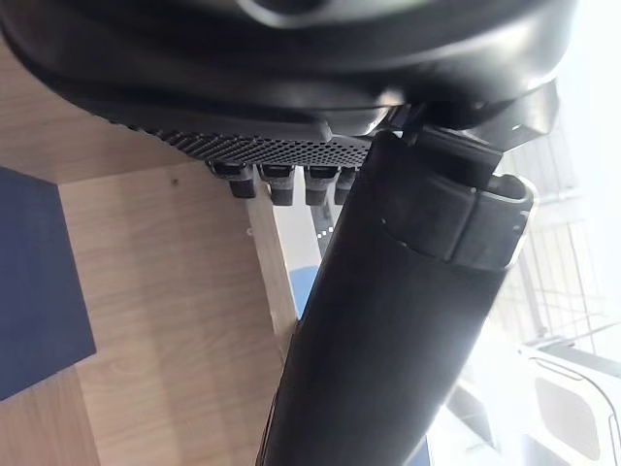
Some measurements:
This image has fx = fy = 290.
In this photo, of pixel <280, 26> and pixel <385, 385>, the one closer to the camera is pixel <280, 26>.
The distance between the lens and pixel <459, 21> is 3.8 cm.
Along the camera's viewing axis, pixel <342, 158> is 9.8 cm out.
